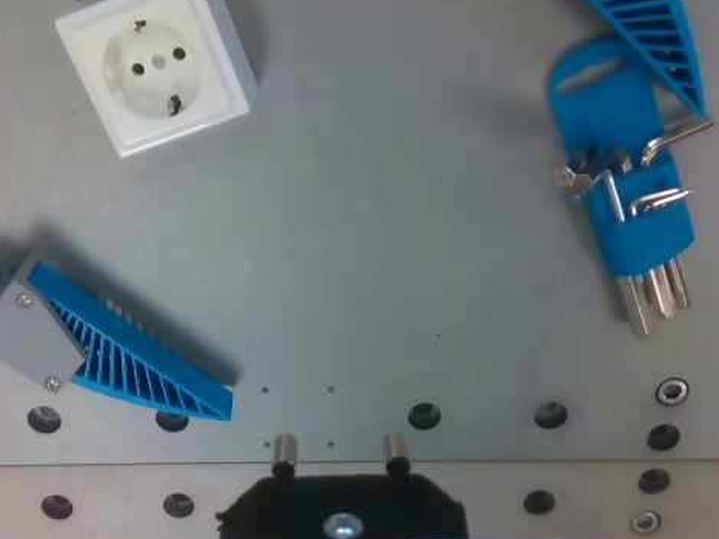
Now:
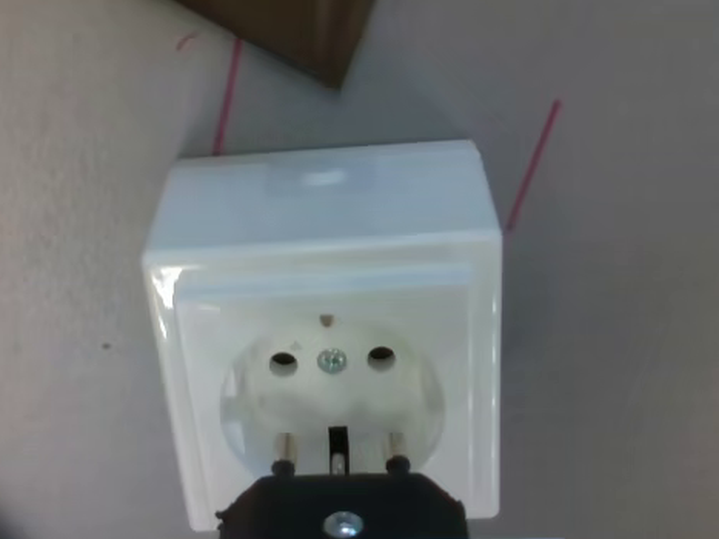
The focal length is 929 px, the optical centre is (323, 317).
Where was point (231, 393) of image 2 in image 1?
[111, 76]
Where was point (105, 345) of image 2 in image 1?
[74, 111]
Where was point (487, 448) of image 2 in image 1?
[229, 75]
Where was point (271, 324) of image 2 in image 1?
[113, 31]
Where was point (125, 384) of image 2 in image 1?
[90, 131]
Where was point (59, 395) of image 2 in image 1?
[60, 146]
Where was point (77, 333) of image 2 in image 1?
[59, 108]
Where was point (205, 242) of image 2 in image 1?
[77, 6]
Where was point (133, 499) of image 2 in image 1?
[114, 199]
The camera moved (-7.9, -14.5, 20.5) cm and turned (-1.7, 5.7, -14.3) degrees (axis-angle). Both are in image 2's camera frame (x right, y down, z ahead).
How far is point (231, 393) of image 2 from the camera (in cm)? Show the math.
Same point in image 1: (111, 76)
Lens distortion: small
Corrected for the turn = (111, 76) rotated by (1.7, -5.7, 14.3) degrees = (83, -18)
Shift in y = -18 - 393 = -411 px
Pixels from centre = -18 - 317 = -335 px
Depth = (focal length · move down - pixels from centre · move ahead) / shift = (929 · (-14.5) - (-335) · 20.5) / (-411) = (-13470.5 - (-6867.5)) / (-411) = -6603 / (-411) = 16.1 cm
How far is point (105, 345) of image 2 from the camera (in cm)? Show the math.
Same point in image 1: (74, 111)
Lens distortion: small
Corrected for the turn = (74, 111) rotated by (1.7, -5.7, 14.3) degrees = (36, 6)
Shift in y = 6 - 345 = -339 px
Pixels from centre = 6 - 317 = -311 px
Depth = (focal length · move down - pixels from centre · move ahead) / shift = (929 · (-14.5) - (-311) · 20.5) / (-339) = (-13470.5 - (-6375.5)) / (-339) = -7095 / (-339) = 20.9 cm
